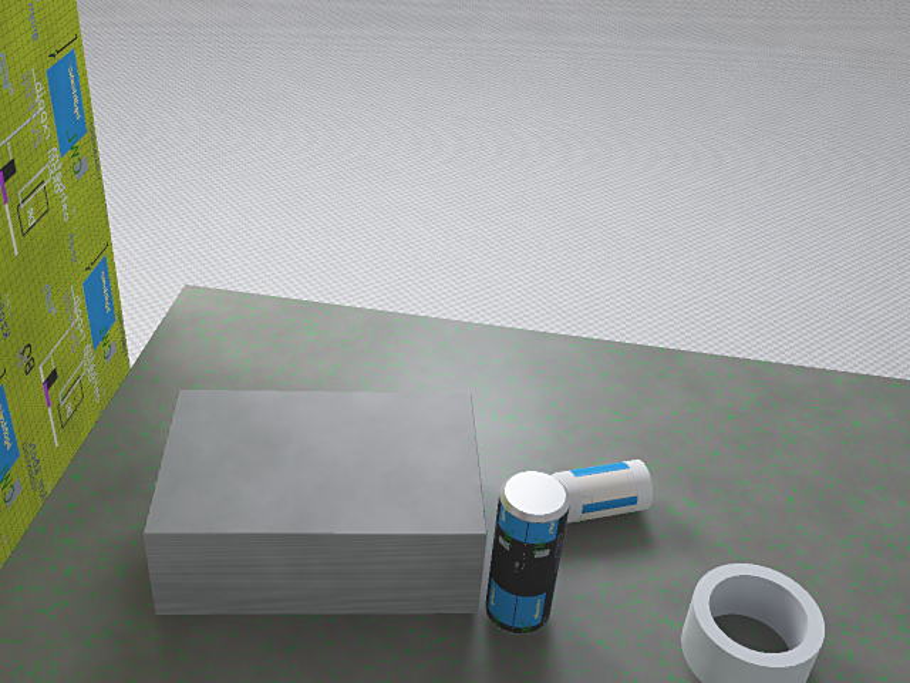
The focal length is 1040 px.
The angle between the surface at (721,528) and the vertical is 90 deg.
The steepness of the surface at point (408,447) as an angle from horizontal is 0 deg.
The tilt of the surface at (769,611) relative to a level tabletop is 90 deg.
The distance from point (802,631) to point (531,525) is 24.1 cm.
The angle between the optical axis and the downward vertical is 54 deg.
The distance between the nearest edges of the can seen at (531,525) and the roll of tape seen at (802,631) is 10.7 cm.
